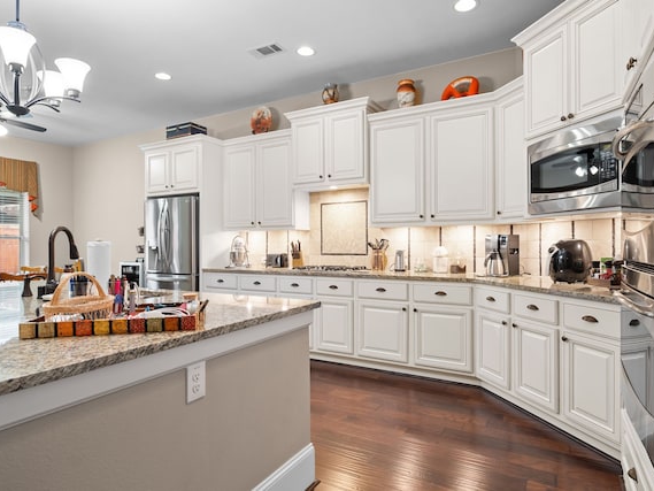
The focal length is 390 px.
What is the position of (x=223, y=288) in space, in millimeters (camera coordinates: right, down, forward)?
(-1176, 486, 4481)

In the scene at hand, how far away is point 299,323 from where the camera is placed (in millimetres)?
1837

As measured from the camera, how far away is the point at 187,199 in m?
4.71

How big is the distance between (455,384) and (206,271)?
299 cm

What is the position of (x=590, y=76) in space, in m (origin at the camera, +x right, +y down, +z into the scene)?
(1.61, -1.03, 2.33)

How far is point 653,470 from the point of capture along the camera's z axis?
1171mm

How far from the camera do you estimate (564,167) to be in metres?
2.49

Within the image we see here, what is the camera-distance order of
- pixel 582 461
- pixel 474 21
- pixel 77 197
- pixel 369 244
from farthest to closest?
pixel 77 197 > pixel 369 244 > pixel 474 21 > pixel 582 461

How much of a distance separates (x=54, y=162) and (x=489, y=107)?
6838mm

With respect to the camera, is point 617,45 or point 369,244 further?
point 369,244

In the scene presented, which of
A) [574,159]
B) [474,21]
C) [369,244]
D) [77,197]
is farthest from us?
[77,197]

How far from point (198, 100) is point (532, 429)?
15.4 ft

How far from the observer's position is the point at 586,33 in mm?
2340

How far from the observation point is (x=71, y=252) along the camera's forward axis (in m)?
1.80

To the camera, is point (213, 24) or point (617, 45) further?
point (213, 24)

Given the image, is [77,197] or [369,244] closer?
[369,244]

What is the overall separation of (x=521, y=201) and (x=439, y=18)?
5.08 ft

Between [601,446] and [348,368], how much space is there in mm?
2061

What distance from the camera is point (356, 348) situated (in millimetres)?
3620

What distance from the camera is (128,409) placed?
1111 mm

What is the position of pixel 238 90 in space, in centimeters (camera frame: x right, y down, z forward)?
(-100, -176, 444)

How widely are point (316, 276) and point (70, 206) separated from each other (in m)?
5.38

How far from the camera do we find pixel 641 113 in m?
1.27
